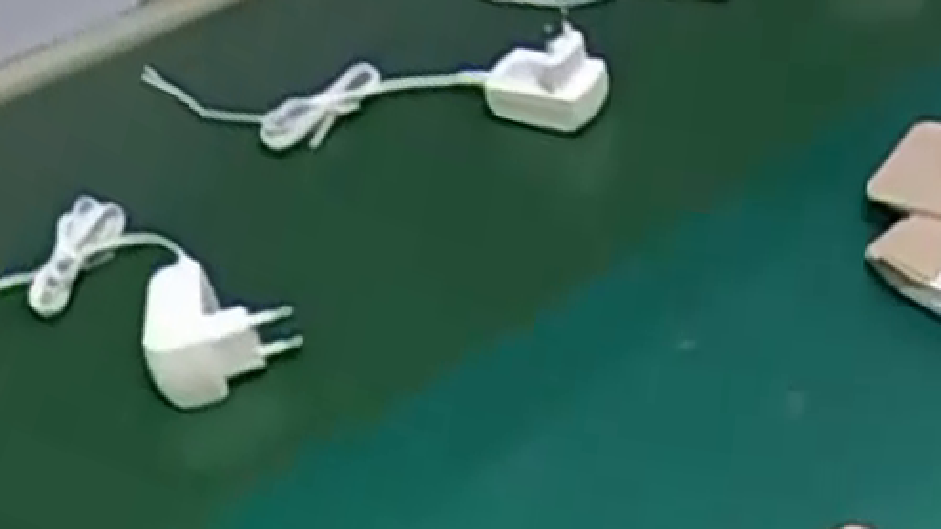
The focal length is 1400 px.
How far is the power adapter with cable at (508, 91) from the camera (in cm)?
77.9
